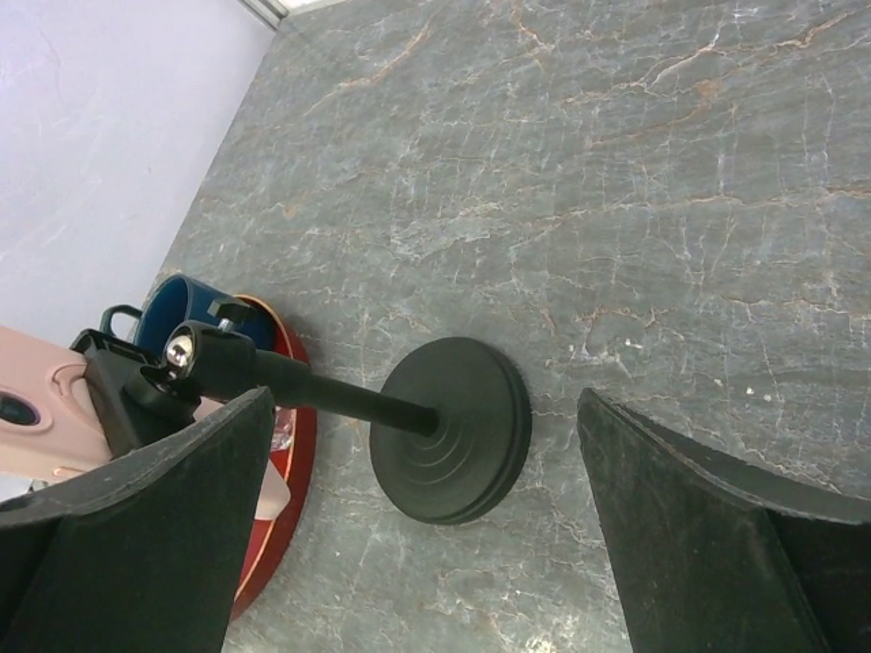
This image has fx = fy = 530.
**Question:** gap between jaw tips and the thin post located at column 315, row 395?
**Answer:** Around 11 cm.

